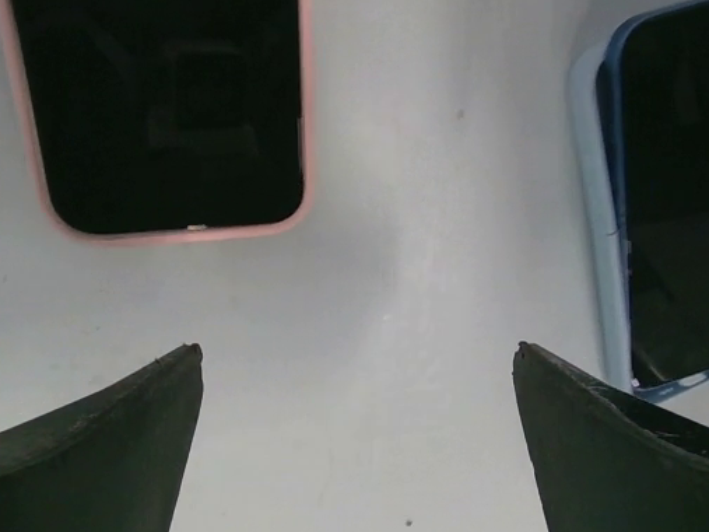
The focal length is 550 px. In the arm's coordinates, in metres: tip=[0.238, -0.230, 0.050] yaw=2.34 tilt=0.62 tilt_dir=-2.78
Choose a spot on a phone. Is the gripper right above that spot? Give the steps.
Phone: at (161, 67)
Where the gripper would land: (324, 311)
Error right in the picture ≈ -0.044 m
Error up in the picture ≈ 0.076 m
Picture right, in the arm's axes = (cos(yaw), sin(yaw)) = (cos(2.34), sin(2.34)) = (-0.696, 0.718)
Picture up, in the arm's axes = (-sin(yaw), cos(yaw)) = (-0.718, -0.696)
Move = error right · picture right + error up · picture up = -0.044 · (-0.696, 0.718) + 0.076 · (-0.718, -0.696) = (-0.024, -0.084) m
New position = tip + move = (0.238, -0.230) + (-0.024, -0.084) = (0.214, -0.314) m
Length of the move = √((-0.024)² + (-0.084)²) = 0.087 m
Lined up (within 0.02 m)? 0.087 ≥ 0.02, so no
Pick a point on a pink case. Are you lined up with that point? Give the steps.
Pink case: at (273, 228)
Where the gripper would land: (324, 311)
Error right in the picture ≈ -0.017 m
Error up in the picture ≈ 0.032 m
Picture right, in the arm's axes = (cos(yaw), sin(yaw)) = (cos(2.34), sin(2.34)) = (-0.696, 0.718)
Picture up, in the arm's axes = (-sin(yaw), cos(yaw)) = (-0.718, -0.696)
Move = error right · picture right + error up · picture up = -0.017 · (-0.696, 0.718) + 0.032 · (-0.718, -0.696) = (-0.011, -0.034) m
New position = tip + move = (0.238, -0.230) + (-0.011, -0.034) = (0.227, -0.264) m
Length of the move = √((-0.011)² + (-0.034)²) = 0.036 m
Lined up (within 0.02 m)? 0.036 ≥ 0.02, so no
